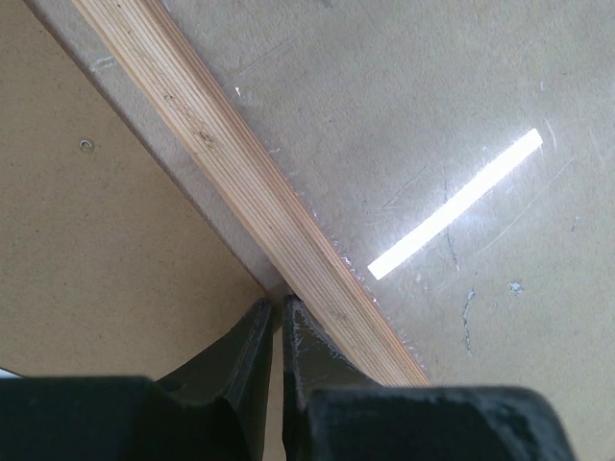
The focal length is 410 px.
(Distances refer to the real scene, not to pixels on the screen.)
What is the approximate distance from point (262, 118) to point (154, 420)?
4.61 inches

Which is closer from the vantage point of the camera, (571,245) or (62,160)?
(62,160)

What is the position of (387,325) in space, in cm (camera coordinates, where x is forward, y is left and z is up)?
(16.2, -3.1, -3.7)

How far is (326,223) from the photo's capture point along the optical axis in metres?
0.152

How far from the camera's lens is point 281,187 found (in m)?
0.141

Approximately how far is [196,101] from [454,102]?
93 millimetres

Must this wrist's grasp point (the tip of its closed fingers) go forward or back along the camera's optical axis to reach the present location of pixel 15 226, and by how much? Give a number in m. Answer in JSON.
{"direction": "back", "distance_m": 0.019}

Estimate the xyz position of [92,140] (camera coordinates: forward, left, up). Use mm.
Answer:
(128, 68, 28)

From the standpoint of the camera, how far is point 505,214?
0.546 feet

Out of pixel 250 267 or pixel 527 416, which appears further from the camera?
pixel 250 267

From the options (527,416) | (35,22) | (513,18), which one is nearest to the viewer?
(527,416)

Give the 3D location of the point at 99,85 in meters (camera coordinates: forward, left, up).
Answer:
(0.126, 0.064, 0.045)

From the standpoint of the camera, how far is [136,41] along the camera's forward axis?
11.7 cm

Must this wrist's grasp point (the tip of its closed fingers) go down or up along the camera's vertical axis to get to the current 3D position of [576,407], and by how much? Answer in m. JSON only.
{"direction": "down", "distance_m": 0.057}

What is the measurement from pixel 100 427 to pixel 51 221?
0.122m

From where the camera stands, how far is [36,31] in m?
0.119

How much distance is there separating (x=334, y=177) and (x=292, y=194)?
1.8 centimetres

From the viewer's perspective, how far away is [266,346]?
0.389ft

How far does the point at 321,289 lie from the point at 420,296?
0.139 ft

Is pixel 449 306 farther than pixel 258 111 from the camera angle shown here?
Yes

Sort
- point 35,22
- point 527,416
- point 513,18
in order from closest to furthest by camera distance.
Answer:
point 527,416, point 35,22, point 513,18

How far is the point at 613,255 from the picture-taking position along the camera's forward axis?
181 millimetres

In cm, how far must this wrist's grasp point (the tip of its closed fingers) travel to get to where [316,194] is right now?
4.2

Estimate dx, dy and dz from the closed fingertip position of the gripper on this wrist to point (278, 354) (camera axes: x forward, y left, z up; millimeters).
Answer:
(7, 1, -20)

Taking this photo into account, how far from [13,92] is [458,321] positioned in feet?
0.580

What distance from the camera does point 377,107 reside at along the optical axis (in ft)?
0.486

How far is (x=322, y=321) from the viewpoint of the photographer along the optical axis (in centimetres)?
15.5
